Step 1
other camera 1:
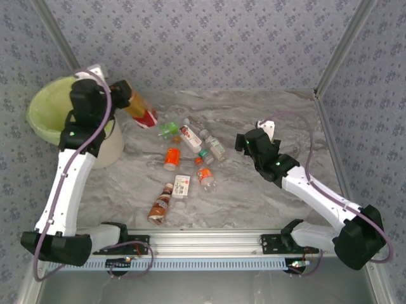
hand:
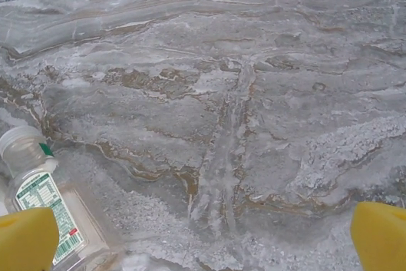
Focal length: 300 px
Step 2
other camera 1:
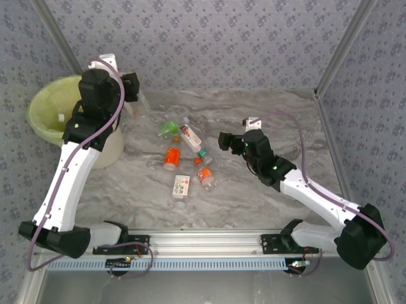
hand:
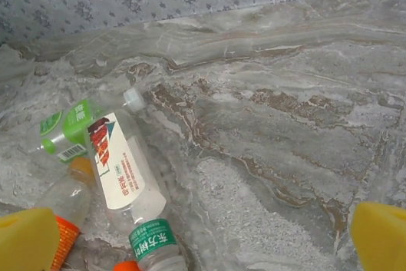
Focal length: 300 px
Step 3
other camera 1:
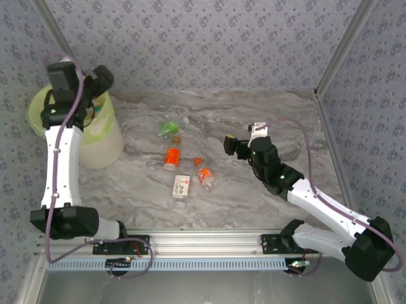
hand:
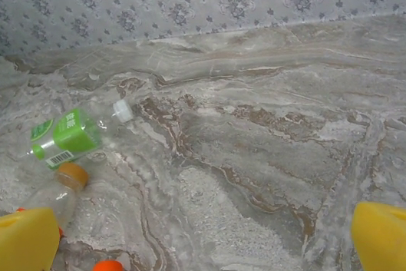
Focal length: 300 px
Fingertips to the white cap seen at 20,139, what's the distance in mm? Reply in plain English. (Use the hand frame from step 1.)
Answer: About 265 mm straight-line.
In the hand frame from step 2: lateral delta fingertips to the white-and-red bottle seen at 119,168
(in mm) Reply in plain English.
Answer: Just about 84 mm to the left.
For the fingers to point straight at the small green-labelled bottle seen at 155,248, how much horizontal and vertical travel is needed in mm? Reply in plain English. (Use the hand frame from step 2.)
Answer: It needs 42 mm to the left and 157 mm down.
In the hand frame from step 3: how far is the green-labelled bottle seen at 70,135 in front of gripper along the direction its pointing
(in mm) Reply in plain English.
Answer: Roughly 275 mm ahead of the tips.
